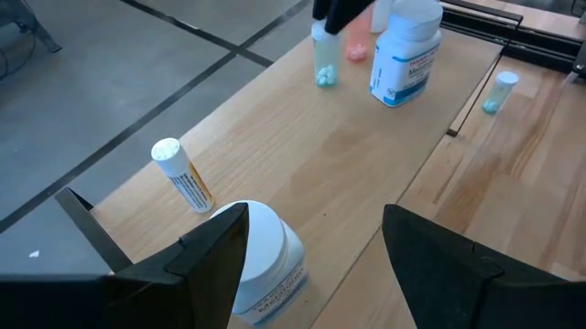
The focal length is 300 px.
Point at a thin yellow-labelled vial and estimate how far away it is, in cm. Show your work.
Position in the image: (183, 175)
Edge pixels: (172, 183), (195, 168)
Size in the image = √((195 − 172)² + (183 − 168)²) = 27 px
Physical size ≈ 1.8 cm
Depth = focal length × physical size / size in the image = 300 × 1.8 / 27 = 20.0 cm
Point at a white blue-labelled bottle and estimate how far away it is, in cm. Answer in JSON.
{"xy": [265, 265], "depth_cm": 12.5}
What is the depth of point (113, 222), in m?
0.24
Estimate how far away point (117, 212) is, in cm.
24.5
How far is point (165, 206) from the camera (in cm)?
24.4
